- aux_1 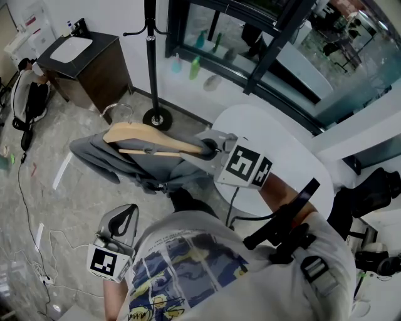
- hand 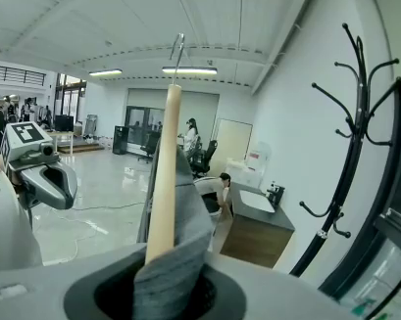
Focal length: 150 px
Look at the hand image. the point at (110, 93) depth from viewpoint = 456 cm
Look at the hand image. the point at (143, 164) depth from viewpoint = 415 cm
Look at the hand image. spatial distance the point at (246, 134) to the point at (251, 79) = 145 cm
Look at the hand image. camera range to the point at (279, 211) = 122 cm
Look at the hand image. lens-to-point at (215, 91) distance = 427 cm
